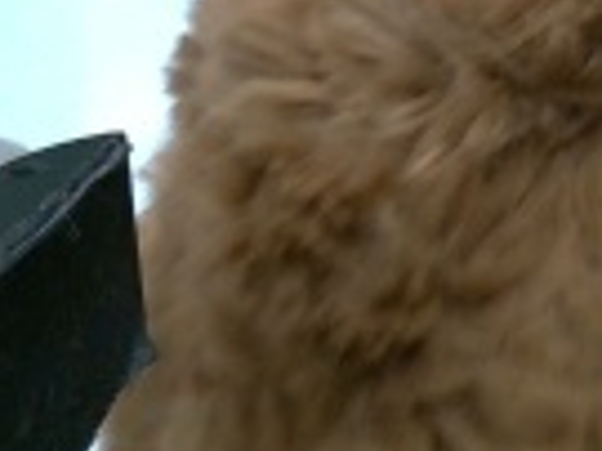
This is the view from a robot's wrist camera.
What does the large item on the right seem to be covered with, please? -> Soft, fluffy fur, possibly synthetic
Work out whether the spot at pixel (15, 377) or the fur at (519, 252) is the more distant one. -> The fur at (519, 252)
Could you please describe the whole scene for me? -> A fluffy brown surface, which may be part of a plush toy, fills most of the view. A dark, angular piece, probably one of the gripper's fingers, reaches in from the left and appears to touch it. The background at the upper left is very bright and pale, and the picture is somewhat blurry.
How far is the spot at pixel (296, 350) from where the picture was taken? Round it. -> Approx. 10 centimetres
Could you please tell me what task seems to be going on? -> Possibly grasping or touching a furry item
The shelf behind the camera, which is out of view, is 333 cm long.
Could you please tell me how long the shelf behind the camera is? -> The shelf behind the camera is 333 cm long.
